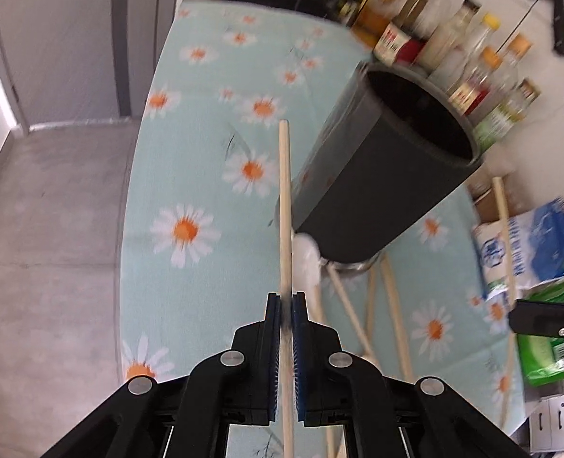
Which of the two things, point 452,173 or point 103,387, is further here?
point 103,387

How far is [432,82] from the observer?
45.2 cm

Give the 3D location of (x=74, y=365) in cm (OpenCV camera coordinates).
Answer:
(-77.2, 50.3, 80.9)

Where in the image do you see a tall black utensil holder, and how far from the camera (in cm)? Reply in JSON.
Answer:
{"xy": [387, 167], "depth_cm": 16.4}

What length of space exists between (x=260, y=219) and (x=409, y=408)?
0.232 m

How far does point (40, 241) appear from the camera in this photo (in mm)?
956

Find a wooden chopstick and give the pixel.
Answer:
[284, 205]

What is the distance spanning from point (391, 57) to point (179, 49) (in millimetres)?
414

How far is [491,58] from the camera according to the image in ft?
0.958

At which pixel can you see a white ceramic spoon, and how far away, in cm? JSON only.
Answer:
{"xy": [306, 258], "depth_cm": 25.1}

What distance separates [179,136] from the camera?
301mm

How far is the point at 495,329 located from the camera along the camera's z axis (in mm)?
301

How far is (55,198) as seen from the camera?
3.473 ft

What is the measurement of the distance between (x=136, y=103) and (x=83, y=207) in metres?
0.572

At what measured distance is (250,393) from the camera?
7.1cm

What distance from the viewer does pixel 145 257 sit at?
0.232 metres

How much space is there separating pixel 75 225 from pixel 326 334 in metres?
1.309

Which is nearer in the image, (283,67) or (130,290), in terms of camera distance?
(130,290)

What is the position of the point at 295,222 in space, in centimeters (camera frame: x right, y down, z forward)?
(1.2, -0.6, 26.2)

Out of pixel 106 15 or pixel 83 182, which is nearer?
pixel 106 15

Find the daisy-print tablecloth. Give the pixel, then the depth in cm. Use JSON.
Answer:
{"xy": [191, 177], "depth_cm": 28.1}
